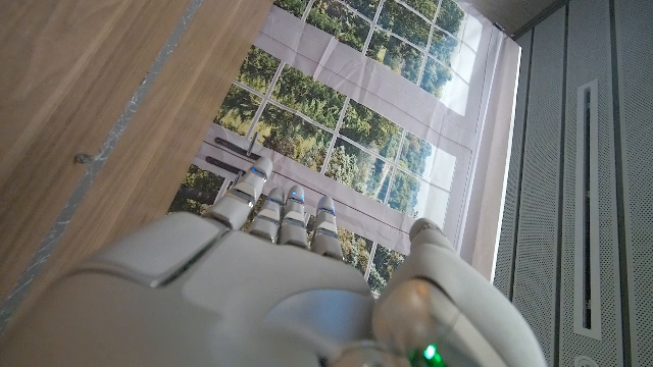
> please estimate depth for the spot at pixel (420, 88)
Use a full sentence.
Looking through the camera, the spot at pixel (420, 88) is about 0.742 m away.
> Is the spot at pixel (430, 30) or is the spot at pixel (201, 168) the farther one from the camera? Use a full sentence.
Of the spot at pixel (430, 30) and the spot at pixel (201, 168), the one sitting further away is the spot at pixel (430, 30).
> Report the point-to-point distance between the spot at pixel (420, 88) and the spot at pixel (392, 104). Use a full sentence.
The vector from the spot at pixel (420, 88) to the spot at pixel (392, 104) has a length of 0.131 m.
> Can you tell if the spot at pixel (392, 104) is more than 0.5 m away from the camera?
yes
